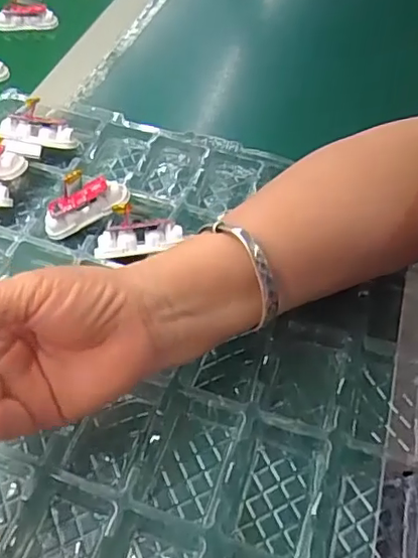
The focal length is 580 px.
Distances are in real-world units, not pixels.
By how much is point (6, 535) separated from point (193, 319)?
5.38 inches

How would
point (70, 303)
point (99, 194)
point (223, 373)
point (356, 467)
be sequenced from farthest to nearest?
point (99, 194)
point (223, 373)
point (356, 467)
point (70, 303)

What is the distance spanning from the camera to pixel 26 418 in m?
0.272

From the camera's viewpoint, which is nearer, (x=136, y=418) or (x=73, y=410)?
(x=73, y=410)

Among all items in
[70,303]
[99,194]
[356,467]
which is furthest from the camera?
[99,194]

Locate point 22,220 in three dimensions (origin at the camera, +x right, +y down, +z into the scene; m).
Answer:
(-0.136, -0.043, 0.415)

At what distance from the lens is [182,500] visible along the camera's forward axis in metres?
0.306

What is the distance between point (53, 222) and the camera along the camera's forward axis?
0.393 meters

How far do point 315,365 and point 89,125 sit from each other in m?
0.268

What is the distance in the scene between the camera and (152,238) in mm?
380

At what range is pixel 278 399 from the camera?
0.337 m

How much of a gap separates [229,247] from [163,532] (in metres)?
0.146

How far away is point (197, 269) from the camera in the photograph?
0.301 metres

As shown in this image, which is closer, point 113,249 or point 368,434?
point 368,434

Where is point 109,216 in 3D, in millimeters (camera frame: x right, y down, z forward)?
(-70, -44, 402)

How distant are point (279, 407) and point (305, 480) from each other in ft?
0.137

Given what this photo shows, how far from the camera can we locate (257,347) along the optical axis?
0.355 m

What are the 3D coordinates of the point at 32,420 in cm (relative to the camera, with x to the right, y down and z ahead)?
(-8.3, 6.6, 27.4)

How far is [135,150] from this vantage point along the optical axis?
458mm

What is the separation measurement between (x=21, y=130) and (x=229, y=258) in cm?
23.4

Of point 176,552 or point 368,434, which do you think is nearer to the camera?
point 176,552

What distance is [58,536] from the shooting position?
0.965 ft

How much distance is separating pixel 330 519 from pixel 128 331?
0.133 meters
